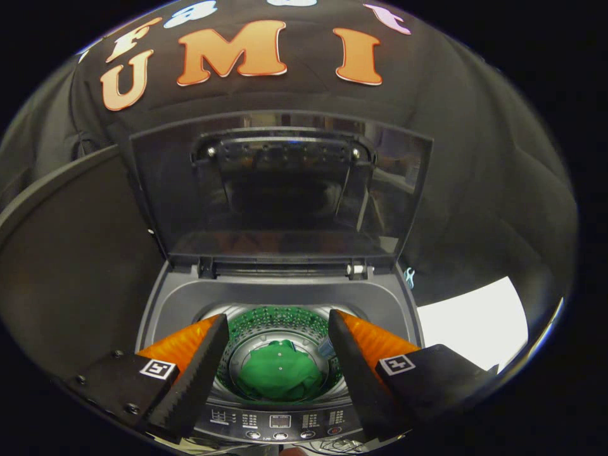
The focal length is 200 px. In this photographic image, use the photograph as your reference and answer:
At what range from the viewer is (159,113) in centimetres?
50.6

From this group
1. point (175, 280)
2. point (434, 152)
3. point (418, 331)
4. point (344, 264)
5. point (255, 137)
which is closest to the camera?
point (255, 137)

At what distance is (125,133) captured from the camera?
0.52 metres

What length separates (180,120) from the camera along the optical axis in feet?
1.83

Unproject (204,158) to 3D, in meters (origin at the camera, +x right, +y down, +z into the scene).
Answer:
(-0.112, -0.093, 0.202)

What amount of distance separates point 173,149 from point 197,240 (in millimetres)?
152

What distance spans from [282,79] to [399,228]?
66.0 cm

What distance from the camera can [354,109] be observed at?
612mm

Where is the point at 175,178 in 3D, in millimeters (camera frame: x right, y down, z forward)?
(-156, -72, 209)

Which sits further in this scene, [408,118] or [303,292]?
[408,118]

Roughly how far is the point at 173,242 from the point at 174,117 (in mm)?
645

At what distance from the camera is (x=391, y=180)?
0.25 metres

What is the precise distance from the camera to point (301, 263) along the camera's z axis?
0.32 metres

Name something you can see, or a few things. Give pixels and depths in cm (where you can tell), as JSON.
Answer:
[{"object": "washing machine", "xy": [171, 310], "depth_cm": 22.9}, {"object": "green garment", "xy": [278, 373]}, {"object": "lid", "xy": [278, 190], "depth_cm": 24.3}, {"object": "control panel", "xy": [278, 421]}]

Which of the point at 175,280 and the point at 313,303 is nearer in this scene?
the point at 175,280

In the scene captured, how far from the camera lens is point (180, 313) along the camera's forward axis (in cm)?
24.9

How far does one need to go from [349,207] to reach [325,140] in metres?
0.11

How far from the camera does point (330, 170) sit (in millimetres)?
235
